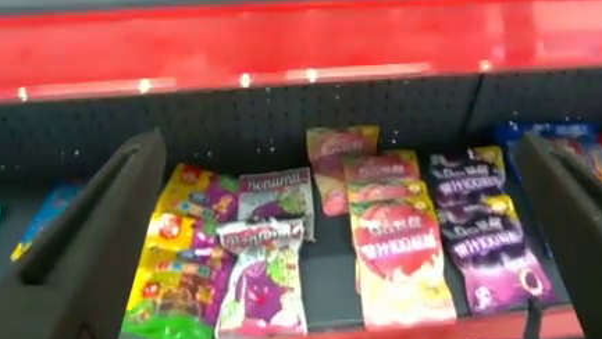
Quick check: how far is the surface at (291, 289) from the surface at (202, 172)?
roughly 22.9 cm
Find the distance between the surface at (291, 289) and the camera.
roughly 54.4 cm
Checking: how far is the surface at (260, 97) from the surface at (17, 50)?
roughly 41.7 cm
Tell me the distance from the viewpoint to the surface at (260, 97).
roughly 63.7 cm
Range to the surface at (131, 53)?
roughly 23.4 cm
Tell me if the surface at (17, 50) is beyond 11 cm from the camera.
yes
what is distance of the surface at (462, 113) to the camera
roughly 69.1 cm
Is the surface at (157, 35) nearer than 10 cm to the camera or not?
no
